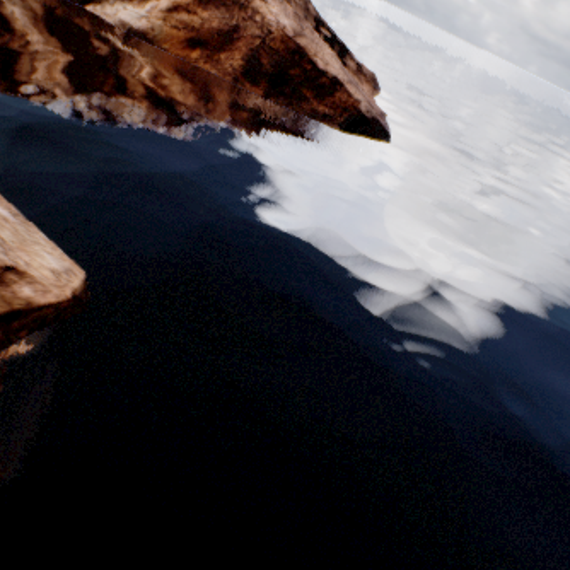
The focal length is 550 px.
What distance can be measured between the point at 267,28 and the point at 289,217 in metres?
18.2

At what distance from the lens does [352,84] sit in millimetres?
35227

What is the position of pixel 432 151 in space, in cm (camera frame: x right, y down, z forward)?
(1133, -1026, 4031)

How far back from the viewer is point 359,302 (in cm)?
1772

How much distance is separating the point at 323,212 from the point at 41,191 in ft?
35.9

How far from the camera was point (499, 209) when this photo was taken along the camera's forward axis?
34192 millimetres

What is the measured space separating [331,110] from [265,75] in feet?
15.4

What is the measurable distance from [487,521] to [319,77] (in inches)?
1111

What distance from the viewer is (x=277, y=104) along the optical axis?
1310 inches

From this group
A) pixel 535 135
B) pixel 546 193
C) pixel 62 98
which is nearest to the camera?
pixel 62 98

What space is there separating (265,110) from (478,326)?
1844 cm

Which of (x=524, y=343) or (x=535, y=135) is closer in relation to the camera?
(x=524, y=343)

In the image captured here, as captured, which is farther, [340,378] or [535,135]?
[535,135]

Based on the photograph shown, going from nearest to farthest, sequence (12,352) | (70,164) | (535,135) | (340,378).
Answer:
(12,352), (340,378), (70,164), (535,135)

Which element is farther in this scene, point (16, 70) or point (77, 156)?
point (16, 70)

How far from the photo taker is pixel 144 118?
2311 cm

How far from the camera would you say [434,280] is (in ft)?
70.2

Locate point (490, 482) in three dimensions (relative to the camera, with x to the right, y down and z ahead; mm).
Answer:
(4985, 4683, 13313)

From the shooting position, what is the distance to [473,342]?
18633 mm

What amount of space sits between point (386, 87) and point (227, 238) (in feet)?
148

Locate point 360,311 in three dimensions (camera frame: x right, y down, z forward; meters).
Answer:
(2.47, 0.78, 17.34)

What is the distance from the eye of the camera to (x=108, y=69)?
26.3 metres

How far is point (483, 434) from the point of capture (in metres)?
14.7
